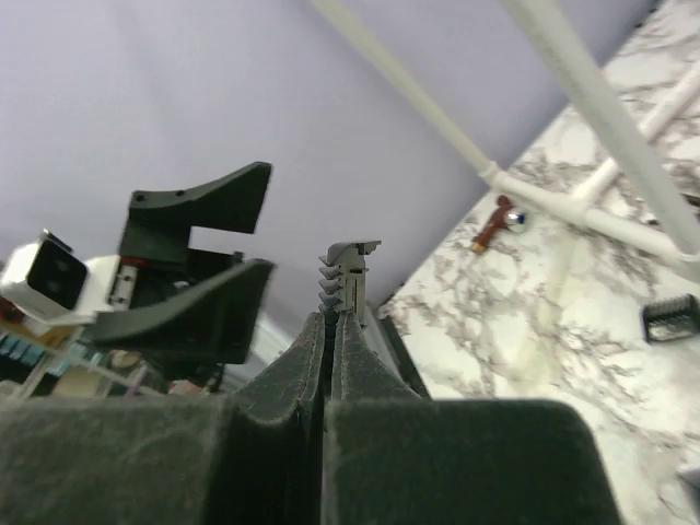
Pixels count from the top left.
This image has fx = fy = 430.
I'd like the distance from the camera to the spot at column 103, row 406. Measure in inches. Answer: 1.3
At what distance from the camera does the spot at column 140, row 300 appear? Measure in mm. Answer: 312
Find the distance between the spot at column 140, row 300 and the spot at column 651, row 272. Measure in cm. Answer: 50.3
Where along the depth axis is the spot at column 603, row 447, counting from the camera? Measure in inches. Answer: 16.0
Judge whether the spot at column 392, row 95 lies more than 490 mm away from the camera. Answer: Yes.
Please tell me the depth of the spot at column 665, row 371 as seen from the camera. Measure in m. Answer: 0.400
